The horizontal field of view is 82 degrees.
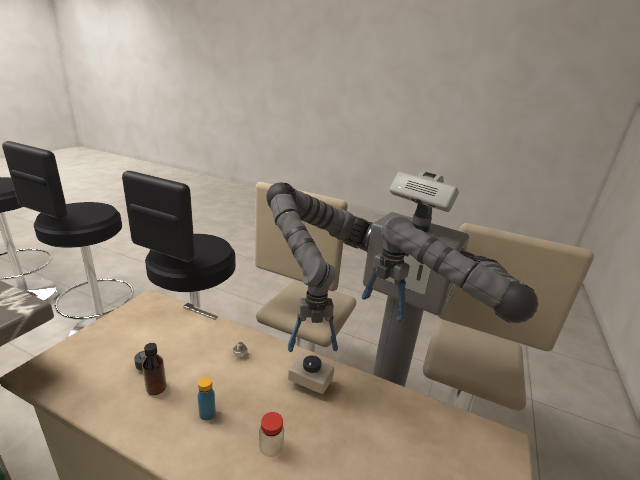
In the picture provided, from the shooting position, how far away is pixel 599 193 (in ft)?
13.038

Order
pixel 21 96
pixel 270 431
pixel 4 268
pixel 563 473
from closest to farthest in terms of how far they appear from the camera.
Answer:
1. pixel 270 431
2. pixel 563 473
3. pixel 4 268
4. pixel 21 96

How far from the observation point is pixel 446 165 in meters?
4.516

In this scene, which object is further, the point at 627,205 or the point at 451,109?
the point at 451,109

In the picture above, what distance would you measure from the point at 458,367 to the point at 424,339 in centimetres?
107.8

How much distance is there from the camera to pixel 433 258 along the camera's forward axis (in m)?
0.928

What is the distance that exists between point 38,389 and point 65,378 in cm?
7.0

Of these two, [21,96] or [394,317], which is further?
[21,96]

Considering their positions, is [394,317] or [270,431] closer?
[270,431]

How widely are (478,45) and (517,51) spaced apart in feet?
1.288

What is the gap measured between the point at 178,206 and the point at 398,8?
3.858 metres

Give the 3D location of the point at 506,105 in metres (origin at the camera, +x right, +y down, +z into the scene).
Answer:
(2.038, -1.470, 4.034)

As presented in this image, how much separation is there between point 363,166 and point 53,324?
3.757 metres

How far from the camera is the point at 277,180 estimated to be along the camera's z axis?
5.597 m

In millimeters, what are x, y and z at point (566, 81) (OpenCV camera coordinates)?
(2502, -1609, 3746)

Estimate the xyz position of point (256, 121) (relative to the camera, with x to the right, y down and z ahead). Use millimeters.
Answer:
(-925, -1727, 5380)

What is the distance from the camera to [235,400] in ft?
3.776

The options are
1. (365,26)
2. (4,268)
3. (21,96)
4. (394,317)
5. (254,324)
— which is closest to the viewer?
(394,317)

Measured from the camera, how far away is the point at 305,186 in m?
5.435

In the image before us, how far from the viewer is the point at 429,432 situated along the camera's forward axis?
1.104m

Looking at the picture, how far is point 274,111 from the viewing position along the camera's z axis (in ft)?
17.073

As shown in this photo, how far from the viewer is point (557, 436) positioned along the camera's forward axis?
6.921 feet

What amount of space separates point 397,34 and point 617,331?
362.9 cm
